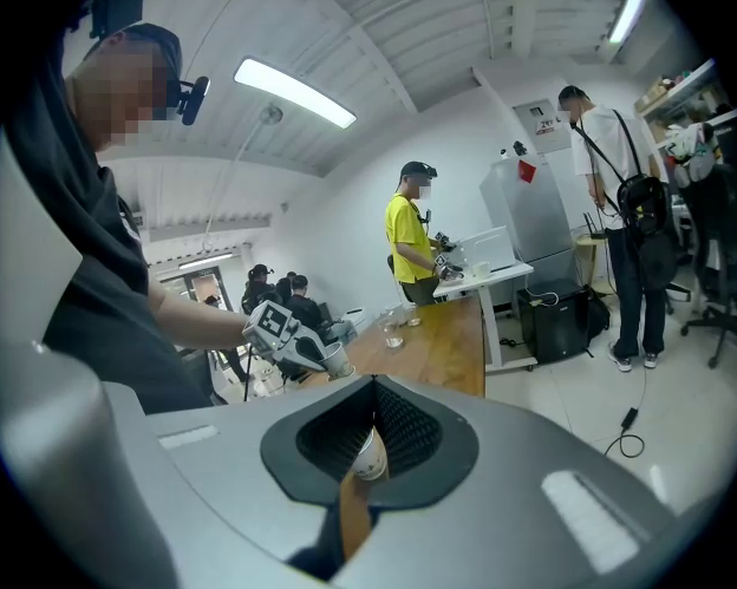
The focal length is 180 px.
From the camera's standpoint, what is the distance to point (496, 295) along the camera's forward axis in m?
1.82

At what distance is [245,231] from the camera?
3484mm

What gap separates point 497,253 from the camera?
3.035 ft

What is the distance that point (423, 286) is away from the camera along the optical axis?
1302mm

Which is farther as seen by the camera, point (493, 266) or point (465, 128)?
point (465, 128)

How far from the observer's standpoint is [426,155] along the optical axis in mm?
1684

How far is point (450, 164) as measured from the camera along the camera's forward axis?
159.5 centimetres

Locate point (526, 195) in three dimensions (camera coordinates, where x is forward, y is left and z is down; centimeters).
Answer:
(96.0, -119.6, -74.4)

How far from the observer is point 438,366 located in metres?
0.44

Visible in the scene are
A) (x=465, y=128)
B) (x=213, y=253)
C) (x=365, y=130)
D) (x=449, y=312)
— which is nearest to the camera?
(x=449, y=312)

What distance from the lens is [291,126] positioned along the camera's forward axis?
1.46 m

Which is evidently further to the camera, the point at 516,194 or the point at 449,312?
the point at 516,194

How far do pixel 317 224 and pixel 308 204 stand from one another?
41.2 centimetres

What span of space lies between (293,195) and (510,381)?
3.91 m

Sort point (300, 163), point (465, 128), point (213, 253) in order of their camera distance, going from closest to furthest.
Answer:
point (465, 128) < point (300, 163) < point (213, 253)

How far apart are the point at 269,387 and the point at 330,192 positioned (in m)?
2.98

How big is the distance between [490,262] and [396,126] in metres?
2.12

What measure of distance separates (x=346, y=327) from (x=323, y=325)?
340mm

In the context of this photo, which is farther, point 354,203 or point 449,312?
point 354,203

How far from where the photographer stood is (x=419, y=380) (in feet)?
1.36

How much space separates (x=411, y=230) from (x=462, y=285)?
0.48 m

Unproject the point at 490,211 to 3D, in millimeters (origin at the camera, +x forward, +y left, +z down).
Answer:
(1451, -1212, -814)

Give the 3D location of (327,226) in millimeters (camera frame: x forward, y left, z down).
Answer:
(2702, 656, -1088)
